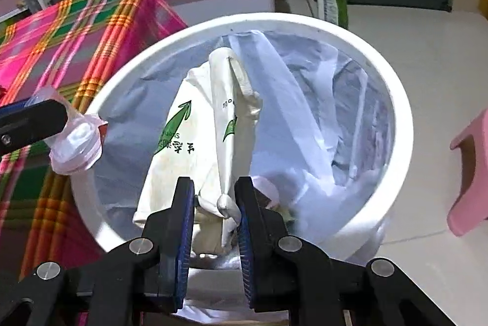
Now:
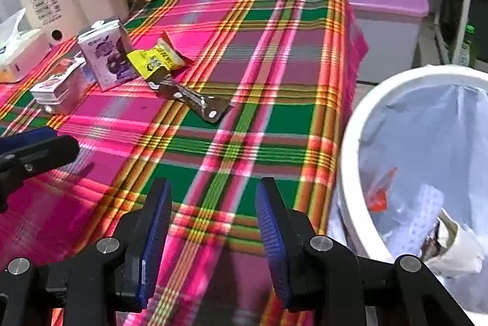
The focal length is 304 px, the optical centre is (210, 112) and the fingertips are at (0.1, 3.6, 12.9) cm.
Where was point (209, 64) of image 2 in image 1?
[16, 88]
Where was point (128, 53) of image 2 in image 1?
out of view
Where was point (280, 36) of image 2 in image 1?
[71, 45]
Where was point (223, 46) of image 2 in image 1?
[30, 68]
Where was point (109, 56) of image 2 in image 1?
out of view
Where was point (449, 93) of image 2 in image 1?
[220, 47]
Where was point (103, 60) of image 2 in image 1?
out of view
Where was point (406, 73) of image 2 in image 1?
[162, 43]
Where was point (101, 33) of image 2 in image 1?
out of view
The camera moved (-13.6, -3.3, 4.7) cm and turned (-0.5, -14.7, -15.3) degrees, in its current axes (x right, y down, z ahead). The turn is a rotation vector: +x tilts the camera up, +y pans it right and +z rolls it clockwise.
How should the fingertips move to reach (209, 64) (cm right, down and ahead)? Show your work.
Same point in image 1: (16, 88)
Lens distortion: too large to triangulate
Depth ≈ 32.9 cm
Right of the camera = (x - centre x) · depth / focal length = (209 - 210) · 32.9 / 304 = -0.1 cm
Down from the camera = (y - centre y) · depth / focal length = (64 - 112) · 32.9 / 304 = -5.2 cm
From the fingertips = (right, down, depth) - fingertips = (-0.1, -5.2, 32.9) - (0.1, 3.6, 12.9) = (-0.2, -8.8, 20.0) cm
Between the fingers? no
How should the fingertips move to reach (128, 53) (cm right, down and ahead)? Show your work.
Same point in image 1: out of view, so can't triangulate
Depth ≈ 32.5 cm
Right of the camera ≈ -9.1 cm
Down from the camera ≈ -6.5 cm
From the fingertips = (right, down, depth) - fingertips = (-9.1, -6.5, 32.5) - (0.1, 3.6, 12.9) = (-9.2, -10.1, 19.6) cm
Between the fingers? no
